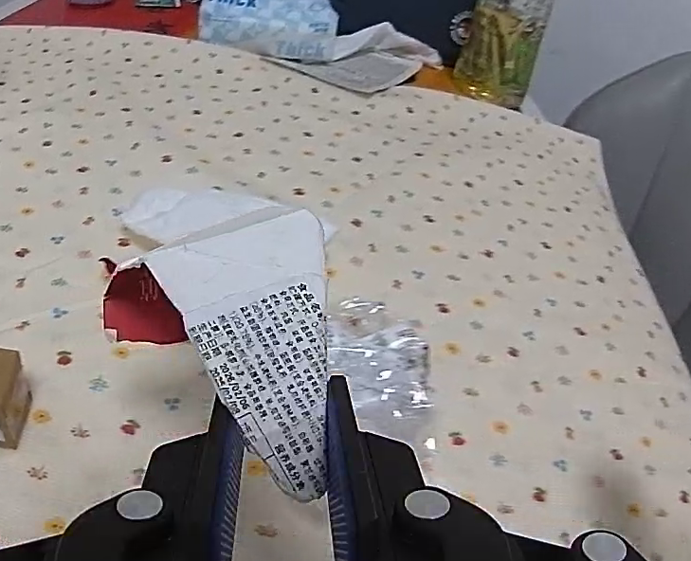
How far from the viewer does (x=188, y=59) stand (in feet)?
1.650

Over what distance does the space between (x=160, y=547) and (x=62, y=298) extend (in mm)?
217

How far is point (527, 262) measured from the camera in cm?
37.8

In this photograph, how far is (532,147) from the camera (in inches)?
20.87

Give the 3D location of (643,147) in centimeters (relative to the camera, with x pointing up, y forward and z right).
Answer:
(15.1, 61.8, 35.8)

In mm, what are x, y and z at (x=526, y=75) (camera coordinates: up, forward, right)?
(222, 595, 204)

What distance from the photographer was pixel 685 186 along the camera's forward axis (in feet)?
1.962

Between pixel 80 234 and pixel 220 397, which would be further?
pixel 80 234

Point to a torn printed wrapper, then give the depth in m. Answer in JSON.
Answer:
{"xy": [269, 325], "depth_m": 0.117}

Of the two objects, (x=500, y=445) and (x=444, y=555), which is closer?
(x=444, y=555)

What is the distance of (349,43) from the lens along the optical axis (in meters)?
0.604

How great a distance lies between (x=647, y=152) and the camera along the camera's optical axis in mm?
618

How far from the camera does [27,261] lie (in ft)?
0.883

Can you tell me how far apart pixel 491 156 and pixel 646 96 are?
0.291 meters

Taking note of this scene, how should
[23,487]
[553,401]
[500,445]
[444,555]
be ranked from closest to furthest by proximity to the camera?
1. [444,555]
2. [23,487]
3. [500,445]
4. [553,401]

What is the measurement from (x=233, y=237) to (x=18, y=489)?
13.8 cm

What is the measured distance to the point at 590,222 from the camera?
0.447 metres

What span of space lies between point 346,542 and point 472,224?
0.338 m
